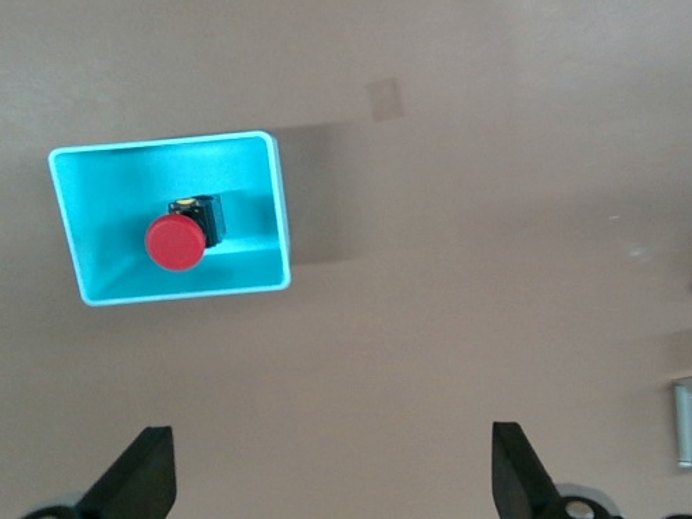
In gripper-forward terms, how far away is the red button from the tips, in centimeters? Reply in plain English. I'd say 19.7cm.
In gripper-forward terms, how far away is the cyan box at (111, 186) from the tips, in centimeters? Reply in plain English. I'd say 24.8cm.
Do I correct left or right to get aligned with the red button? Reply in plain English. Left, that's it.
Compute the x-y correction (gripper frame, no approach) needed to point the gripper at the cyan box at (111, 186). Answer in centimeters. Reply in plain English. Move 18.6cm left and 7.6cm up.
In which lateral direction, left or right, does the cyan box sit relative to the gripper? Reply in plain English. Should be left.
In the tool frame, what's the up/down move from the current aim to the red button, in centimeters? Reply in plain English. I'd say 4.0cm up.
